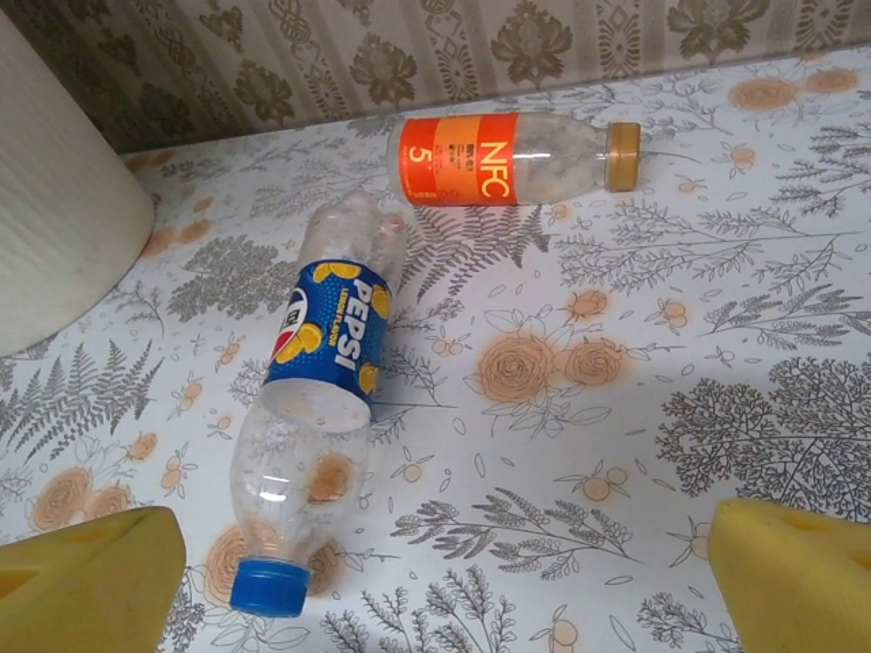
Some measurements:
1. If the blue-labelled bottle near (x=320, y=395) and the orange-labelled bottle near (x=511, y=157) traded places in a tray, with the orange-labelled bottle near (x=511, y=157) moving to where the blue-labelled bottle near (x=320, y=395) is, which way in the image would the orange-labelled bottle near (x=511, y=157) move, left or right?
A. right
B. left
B.
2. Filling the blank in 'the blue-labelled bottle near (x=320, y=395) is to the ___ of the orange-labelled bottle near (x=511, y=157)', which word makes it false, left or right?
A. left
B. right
B.
